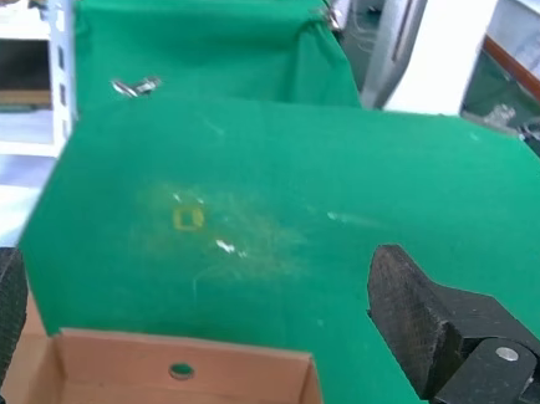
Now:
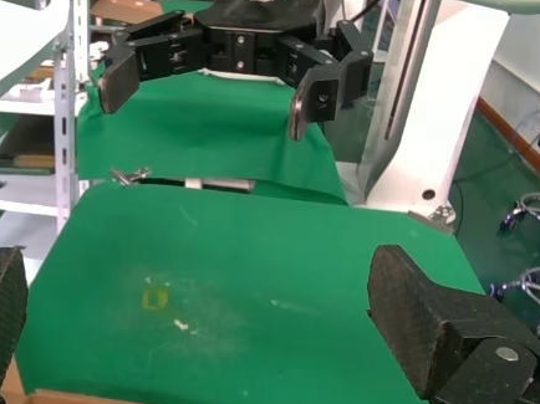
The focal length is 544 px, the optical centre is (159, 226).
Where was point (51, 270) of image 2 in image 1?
[57, 190]
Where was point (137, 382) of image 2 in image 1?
[183, 316]
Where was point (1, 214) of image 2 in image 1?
out of view
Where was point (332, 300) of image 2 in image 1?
[399, 211]
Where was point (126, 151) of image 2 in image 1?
[120, 74]
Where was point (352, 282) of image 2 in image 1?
[418, 191]
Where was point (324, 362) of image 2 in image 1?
hidden
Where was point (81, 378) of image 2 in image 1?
[112, 315]
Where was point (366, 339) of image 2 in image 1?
[449, 254]
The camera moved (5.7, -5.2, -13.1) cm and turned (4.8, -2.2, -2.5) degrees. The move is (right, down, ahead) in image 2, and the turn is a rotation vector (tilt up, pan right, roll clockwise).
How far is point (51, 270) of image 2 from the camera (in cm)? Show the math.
Same point in image 1: (57, 190)
Lens distortion: small
Without the rotation = (57, 190) rotated by (-4.8, 2.2, 2.5) degrees = (79, 232)
Shift in y = 232 - 270 = -38 px
Pixels from centre = 232 - 226 = 6 px
Depth = (focal length * move down - pixels from centre * move ahead) / shift = (544 * (-5.2) - 6 * (-13.1)) / (-38) = (-2828.8 - (-78.6)) / (-38) = -2750.2 / (-38) = 72.4 cm
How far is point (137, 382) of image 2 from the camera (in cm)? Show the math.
Same point in image 1: (183, 316)
Lens distortion: small
Without the rotation = (183, 316) rotated by (-4.8, 2.2, 2.5) degrees = (200, 365)
Shift in x = 200 - 137 = 63 px
Pixels from centre = 200 - 159 = 41 px
Depth = (focal length * move right - pixels from centre * move ahead) / shift = (544 * 5.7 - 41 * (-13.1)) / 63 = (3100.8 - (-537.1)) / 63 = 3637.9 / 63 = 57.7 cm
